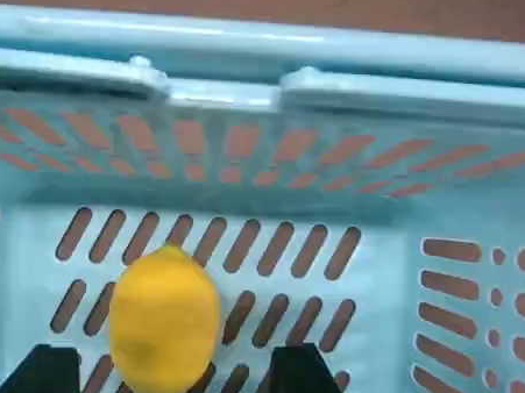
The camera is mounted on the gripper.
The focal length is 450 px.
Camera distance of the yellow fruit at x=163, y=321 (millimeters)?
234
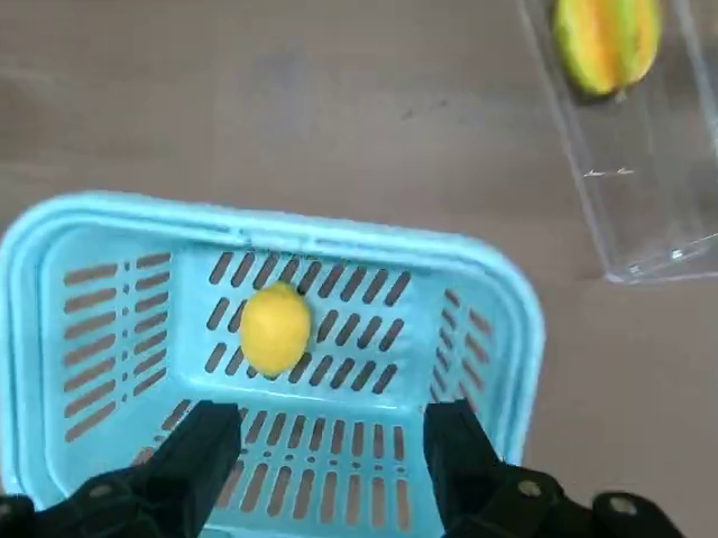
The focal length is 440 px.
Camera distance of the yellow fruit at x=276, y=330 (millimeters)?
378
